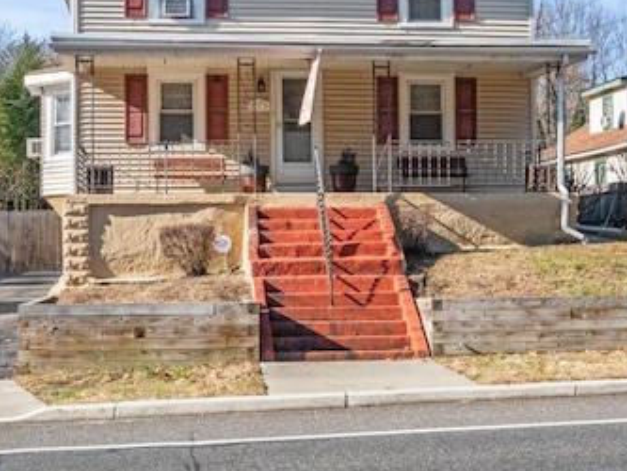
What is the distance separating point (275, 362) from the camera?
1048 cm

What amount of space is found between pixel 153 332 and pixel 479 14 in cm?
1143

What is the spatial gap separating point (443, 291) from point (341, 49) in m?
5.37

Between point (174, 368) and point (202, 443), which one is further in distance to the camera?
point (174, 368)

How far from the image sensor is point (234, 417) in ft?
27.0

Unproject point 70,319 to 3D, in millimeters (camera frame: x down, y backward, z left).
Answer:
(1002, -10170, 2905)

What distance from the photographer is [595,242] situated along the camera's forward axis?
17084mm

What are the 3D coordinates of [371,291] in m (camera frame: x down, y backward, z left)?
(0.77, -12.18, -0.81)

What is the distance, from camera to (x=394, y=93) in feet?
58.6

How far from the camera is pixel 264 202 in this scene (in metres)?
14.8

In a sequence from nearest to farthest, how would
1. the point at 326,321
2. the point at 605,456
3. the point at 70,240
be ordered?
the point at 605,456, the point at 326,321, the point at 70,240

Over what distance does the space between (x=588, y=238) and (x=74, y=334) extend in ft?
37.1

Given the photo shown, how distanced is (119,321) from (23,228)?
693 inches

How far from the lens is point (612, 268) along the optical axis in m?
13.0

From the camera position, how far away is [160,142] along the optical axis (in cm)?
1717

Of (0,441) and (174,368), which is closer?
(0,441)

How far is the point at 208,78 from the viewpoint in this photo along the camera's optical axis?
17291 millimetres

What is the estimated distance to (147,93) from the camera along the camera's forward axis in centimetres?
1712

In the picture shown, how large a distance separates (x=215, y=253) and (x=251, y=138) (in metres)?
4.11

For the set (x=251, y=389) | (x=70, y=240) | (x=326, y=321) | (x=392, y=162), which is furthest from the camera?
(x=392, y=162)

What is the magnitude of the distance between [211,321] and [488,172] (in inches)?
370

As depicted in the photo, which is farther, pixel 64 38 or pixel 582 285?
pixel 64 38

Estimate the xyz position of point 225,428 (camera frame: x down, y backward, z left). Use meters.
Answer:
(1.71, -7.65, 0.79)
